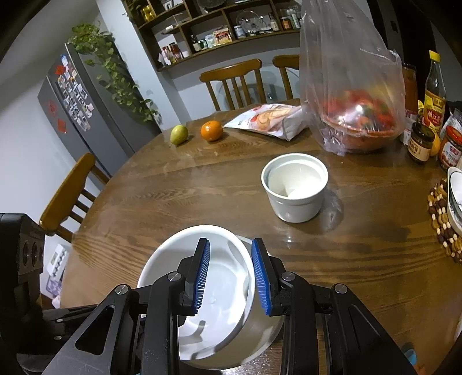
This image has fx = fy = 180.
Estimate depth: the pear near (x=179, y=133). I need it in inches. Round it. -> 20in
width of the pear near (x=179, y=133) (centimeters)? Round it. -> 6cm
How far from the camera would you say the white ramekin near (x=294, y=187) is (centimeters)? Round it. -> 25cm
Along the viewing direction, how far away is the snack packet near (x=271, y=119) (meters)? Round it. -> 0.35m
